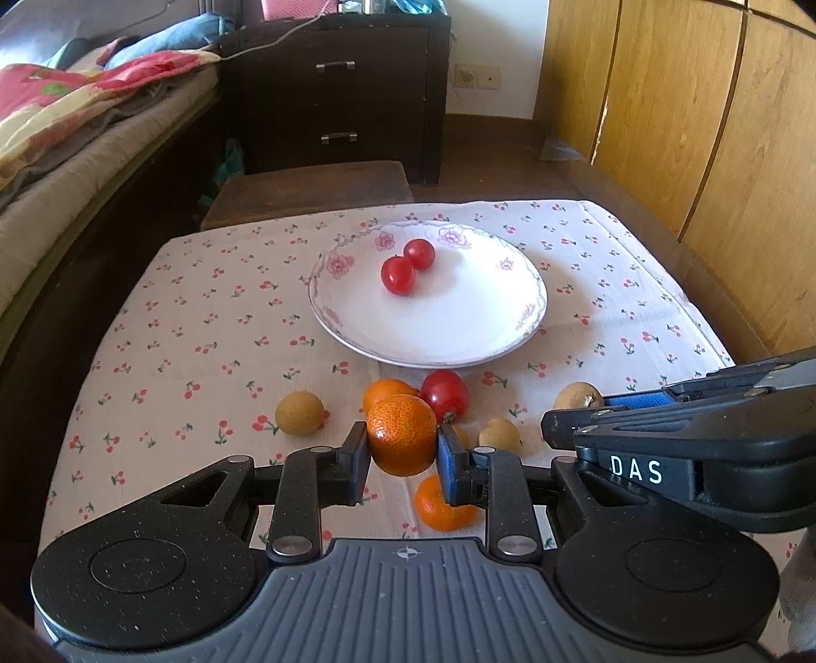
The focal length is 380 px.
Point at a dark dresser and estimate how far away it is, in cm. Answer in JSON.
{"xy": [350, 88], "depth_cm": 77.8}
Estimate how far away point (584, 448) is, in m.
0.100
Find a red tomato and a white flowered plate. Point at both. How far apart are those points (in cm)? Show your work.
Red tomato: pixel (443, 390), depth ≈ 23.1 cm
White flowered plate: pixel (480, 302), depth ≈ 31.6 cm
Offset across the image ≈ 7.4 cm
Depth offset = 31.6 − 23.1 = 8.5 cm
Total distance = √(offset across the image² + depth offset²) = √(7.4² + 8.5²) = 11.3 cm
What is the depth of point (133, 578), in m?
0.043
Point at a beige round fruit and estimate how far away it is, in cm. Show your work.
Position in the image: (299, 415)
Opposite edges: (275, 413), (324, 413)
Span in pixels = 324 − 275 = 49 px
Physical span ≈ 3.0 cm
Depth = focal length × physical span / span in pixels = 380 × 3.0 / 49 = 23.3 cm
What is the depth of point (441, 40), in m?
0.712
